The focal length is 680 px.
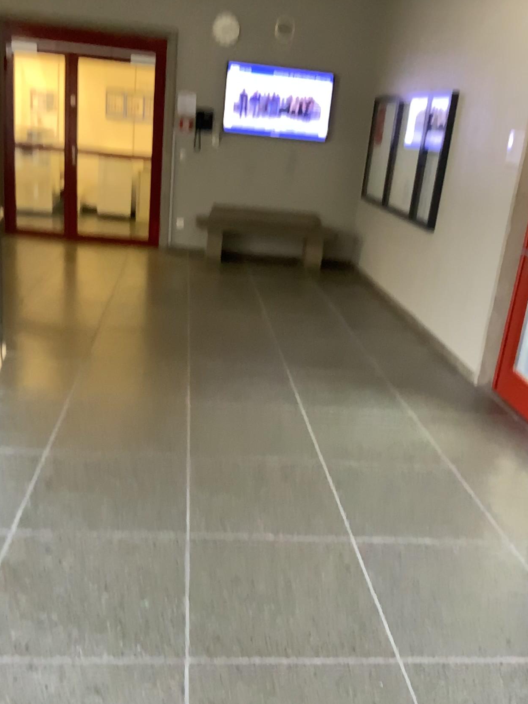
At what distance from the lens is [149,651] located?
2.13 m

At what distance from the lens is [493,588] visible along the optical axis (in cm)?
258

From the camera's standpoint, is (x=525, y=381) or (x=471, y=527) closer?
(x=471, y=527)

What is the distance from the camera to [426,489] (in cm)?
323

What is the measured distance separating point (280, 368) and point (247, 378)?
303mm

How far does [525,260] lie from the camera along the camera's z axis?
4459 millimetres

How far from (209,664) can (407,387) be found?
2.68m

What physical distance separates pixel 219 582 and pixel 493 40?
13.6 feet

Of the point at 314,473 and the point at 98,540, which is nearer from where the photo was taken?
the point at 98,540

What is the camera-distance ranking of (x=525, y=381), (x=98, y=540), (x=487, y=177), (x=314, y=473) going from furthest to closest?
(x=487, y=177) → (x=525, y=381) → (x=314, y=473) → (x=98, y=540)

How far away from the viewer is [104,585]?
239 cm

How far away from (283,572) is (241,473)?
0.72 m

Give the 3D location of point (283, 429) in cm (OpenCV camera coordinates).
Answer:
(10, 42, 370)

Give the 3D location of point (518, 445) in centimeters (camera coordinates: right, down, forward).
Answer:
(141, 52, 380)

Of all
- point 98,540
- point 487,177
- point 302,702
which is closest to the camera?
point 302,702

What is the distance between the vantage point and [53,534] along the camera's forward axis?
8.65ft

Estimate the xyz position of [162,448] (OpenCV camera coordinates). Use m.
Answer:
(-0.50, 0.47, 3.36)

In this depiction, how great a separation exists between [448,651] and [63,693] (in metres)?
1.21

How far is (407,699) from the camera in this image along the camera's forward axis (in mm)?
2056

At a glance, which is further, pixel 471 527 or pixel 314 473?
pixel 314 473

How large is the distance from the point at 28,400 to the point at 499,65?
3.75m

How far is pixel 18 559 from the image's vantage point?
2.47 meters

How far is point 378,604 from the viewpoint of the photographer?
2434 mm
